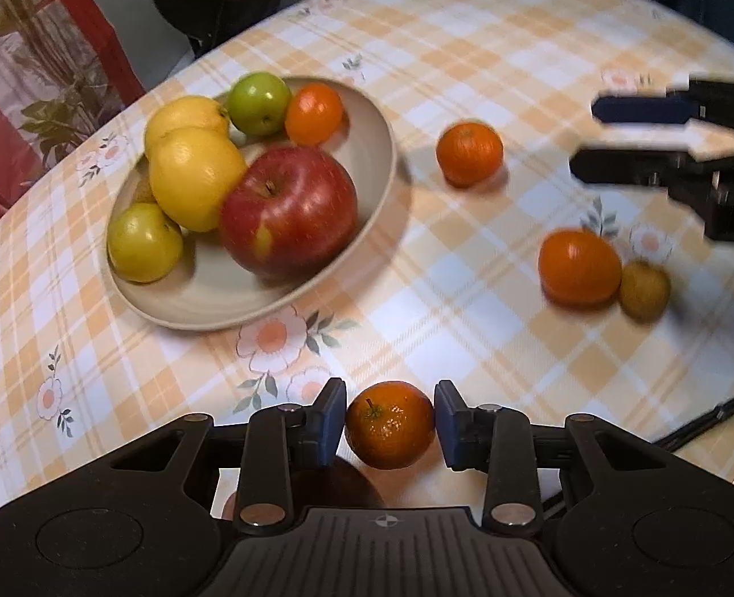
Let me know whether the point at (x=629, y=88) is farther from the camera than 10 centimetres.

yes

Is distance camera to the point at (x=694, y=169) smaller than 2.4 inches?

no

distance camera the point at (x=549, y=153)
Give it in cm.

23.7 centimetres

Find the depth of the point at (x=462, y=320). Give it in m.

0.203 metres

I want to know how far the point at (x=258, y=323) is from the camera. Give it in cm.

22.3 centimetres

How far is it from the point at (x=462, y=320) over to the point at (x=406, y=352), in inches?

1.2 inches

